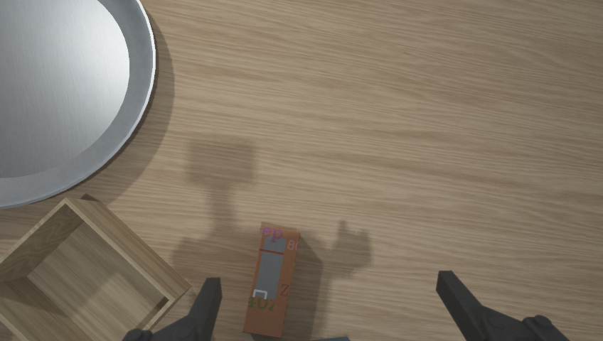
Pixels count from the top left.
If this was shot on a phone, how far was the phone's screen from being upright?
79 degrees
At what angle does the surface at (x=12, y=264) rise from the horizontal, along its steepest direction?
90 degrees
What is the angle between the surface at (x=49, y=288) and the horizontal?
0 degrees
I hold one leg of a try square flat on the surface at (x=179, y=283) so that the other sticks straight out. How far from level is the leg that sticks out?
0 degrees
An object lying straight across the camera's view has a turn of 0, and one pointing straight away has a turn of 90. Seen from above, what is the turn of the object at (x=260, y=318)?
79 degrees
